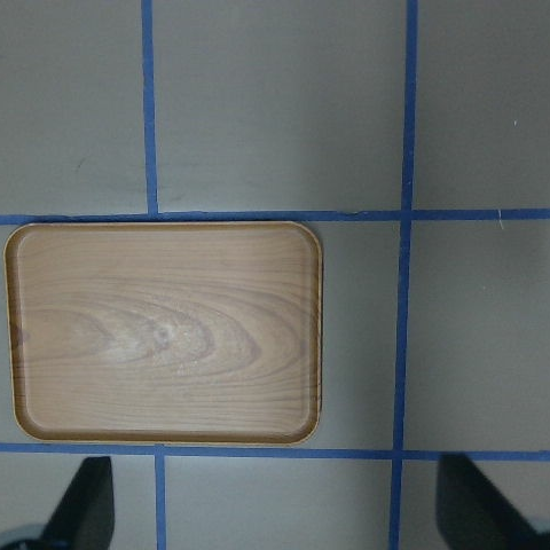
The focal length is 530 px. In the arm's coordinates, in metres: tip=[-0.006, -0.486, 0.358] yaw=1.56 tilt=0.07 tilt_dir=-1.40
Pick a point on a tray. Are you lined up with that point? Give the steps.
Tray: at (170, 332)
Where the gripper would land: (267, 291)
Error right in the image ≈ -0.097 m
Error up in the image ≈ -0.042 m
Image right, in the arm's axes = (cos(yaw), sin(yaw)) = (cos(1.56), sin(1.56)) = (0.011, 1.000)
Image up, in the arm's axes = (-sin(yaw), cos(yaw)) = (-1.000, 0.011)
Move = error right × image right + error up × image up = -0.097 × (0.011, 1.000) + (-0.042) × (-1.000, 0.011) = (0.041, -0.097) m
Target = tip + move = (-0.006, -0.486) + (0.041, -0.097) = (0.035, -0.583) m
Length of the move = √(0.041² + (-0.097)²) = 0.105 m
Lined up (within 0.02 m)? 0.105 ≥ 0.02, so no
